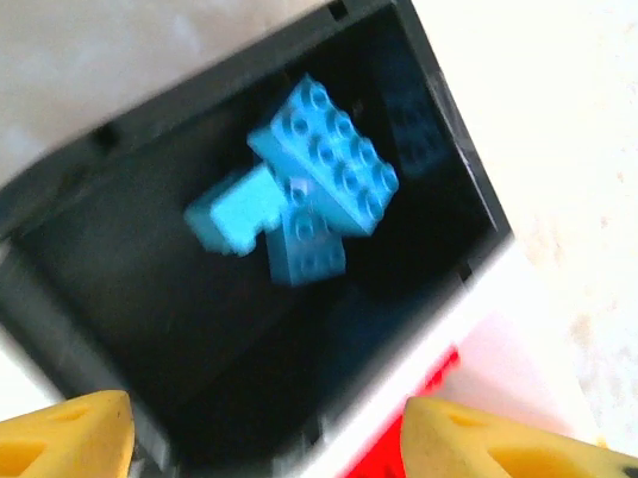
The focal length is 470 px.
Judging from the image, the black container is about 17.7 centimetres long.
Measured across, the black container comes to 11.5 centimetres.
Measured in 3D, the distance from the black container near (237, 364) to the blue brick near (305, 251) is 6.0 centimetres.
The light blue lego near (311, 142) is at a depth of 19.0 centimetres.
